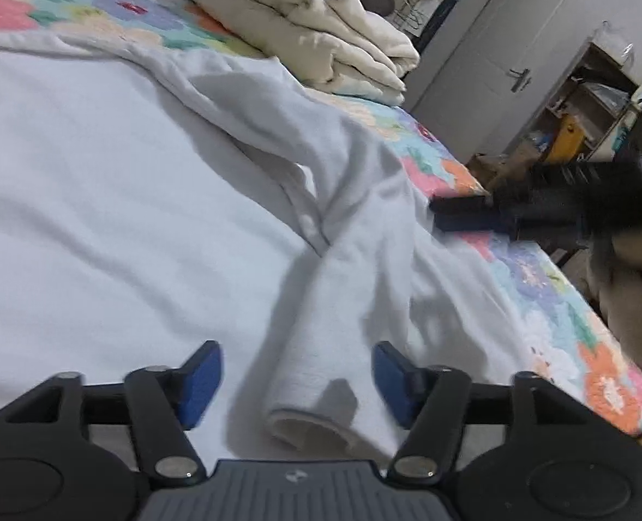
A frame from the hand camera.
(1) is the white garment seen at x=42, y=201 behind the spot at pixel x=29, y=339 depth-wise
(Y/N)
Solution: Y
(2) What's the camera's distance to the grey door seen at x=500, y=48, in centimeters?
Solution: 254.5 centimeters
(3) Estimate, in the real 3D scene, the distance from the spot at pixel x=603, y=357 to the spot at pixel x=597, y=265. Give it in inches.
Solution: 14.4 inches
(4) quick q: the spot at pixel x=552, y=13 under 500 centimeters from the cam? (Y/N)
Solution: Y
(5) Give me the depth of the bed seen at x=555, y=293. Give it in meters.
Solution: 0.518 meters
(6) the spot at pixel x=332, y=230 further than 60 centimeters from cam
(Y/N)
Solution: N
